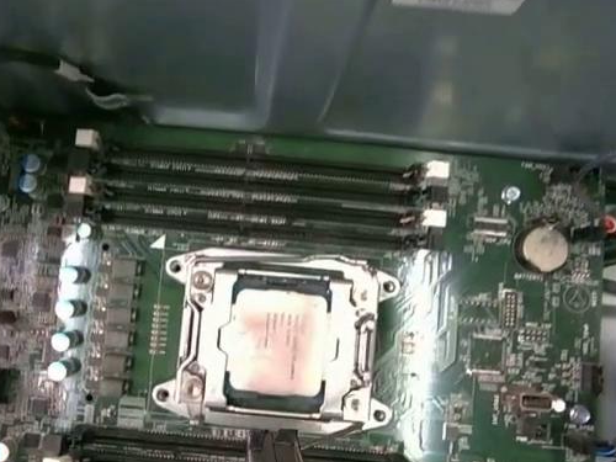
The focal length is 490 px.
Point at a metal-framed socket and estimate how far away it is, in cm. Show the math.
Position in the image: (190, 328)
Opposite edges: (181, 336), (373, 350)
Apparent size = sqrt((373 - 181)^2 + (350 - 336)^2) = 193 px
True size: about 8.3 cm
Depth = focal length * true size / apparent size = 490 * 8.3 / 193 = 21.1 cm
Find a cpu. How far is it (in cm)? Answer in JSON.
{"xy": [276, 345], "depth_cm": 20.8}
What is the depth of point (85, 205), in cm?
20.5
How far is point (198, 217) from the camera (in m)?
0.219
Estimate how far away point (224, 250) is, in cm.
21.7
